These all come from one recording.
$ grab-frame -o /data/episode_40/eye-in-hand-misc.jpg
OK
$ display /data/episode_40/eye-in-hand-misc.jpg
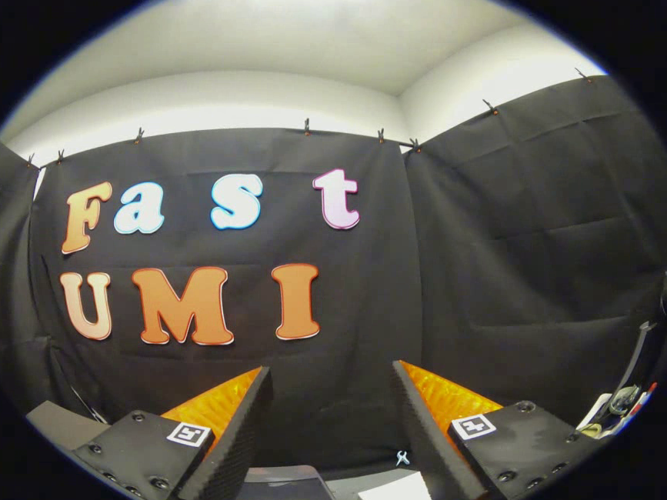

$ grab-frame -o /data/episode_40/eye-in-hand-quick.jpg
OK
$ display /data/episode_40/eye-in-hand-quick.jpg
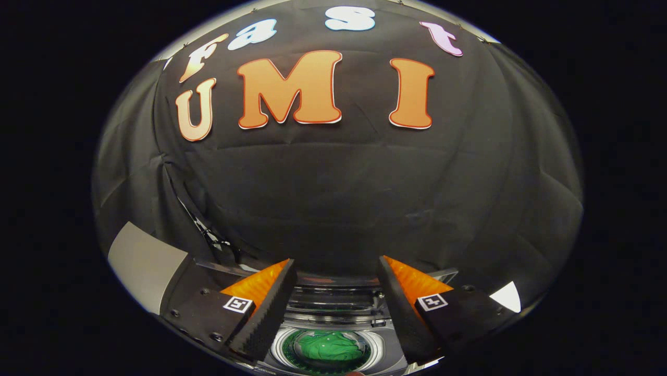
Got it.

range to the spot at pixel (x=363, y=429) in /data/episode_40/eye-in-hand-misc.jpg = 0.87 m
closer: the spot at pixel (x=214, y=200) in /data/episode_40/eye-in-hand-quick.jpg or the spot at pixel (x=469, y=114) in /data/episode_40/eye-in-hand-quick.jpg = the spot at pixel (x=469, y=114) in /data/episode_40/eye-in-hand-quick.jpg
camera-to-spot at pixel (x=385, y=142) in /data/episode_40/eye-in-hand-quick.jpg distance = 0.56 m
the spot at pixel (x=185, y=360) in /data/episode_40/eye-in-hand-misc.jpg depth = 0.74 m
